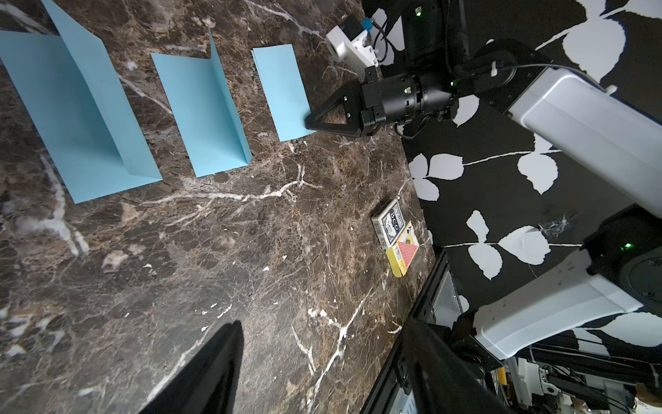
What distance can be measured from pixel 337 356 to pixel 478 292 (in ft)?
1.94

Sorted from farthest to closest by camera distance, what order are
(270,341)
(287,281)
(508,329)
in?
(508,329)
(287,281)
(270,341)

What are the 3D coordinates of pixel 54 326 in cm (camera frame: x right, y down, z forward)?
(-18.1, 7.9, 15.5)

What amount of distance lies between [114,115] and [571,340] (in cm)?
125.5

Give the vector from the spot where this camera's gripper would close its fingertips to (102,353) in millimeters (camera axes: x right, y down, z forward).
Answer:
(-162, 54, 73)

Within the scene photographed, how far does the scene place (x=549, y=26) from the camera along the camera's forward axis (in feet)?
1.52

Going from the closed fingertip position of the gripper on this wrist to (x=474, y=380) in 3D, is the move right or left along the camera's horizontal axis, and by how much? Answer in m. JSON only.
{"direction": "right", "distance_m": 0.043}

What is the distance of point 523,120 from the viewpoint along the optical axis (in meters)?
0.24

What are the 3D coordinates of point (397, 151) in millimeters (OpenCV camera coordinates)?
(187, -121, 602)

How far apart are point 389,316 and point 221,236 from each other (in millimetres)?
352

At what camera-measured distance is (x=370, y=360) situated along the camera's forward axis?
0.38 meters

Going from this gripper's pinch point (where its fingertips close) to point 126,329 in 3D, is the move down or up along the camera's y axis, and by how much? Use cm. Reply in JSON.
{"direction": "down", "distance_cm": 4.3}

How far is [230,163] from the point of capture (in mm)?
264

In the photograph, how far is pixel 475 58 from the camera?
24.6cm

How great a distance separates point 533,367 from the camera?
1018 millimetres

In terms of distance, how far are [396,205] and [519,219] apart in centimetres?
35.6

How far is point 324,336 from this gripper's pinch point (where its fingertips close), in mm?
259

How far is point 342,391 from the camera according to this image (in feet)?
1.07

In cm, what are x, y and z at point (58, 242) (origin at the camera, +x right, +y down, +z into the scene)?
(-18.7, 2.7, 16.2)

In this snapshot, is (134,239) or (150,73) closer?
(134,239)

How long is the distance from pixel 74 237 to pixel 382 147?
0.51 m

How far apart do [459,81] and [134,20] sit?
0.34 meters

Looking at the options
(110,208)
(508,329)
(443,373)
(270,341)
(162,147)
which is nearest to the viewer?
(443,373)

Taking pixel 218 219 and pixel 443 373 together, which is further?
pixel 218 219

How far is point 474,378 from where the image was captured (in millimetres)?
68

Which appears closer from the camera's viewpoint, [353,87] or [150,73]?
[150,73]

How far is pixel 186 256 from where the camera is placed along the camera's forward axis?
21.7cm
